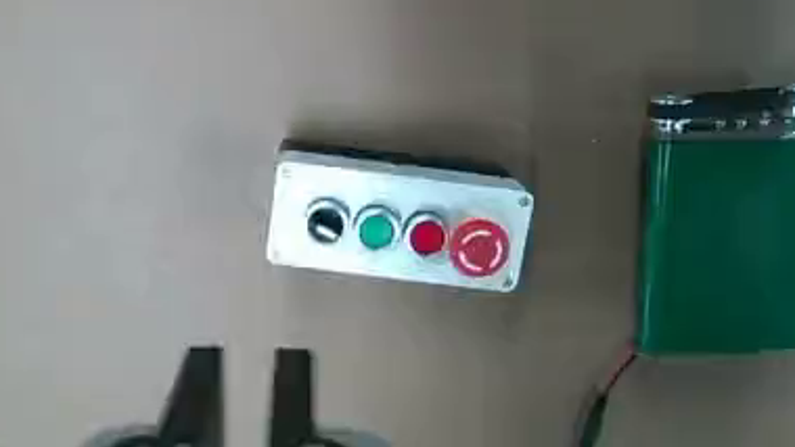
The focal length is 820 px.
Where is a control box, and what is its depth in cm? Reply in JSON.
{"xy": [400, 232], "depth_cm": 53.2}
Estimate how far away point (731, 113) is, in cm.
53.9
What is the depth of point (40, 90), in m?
0.586
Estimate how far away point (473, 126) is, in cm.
59.2
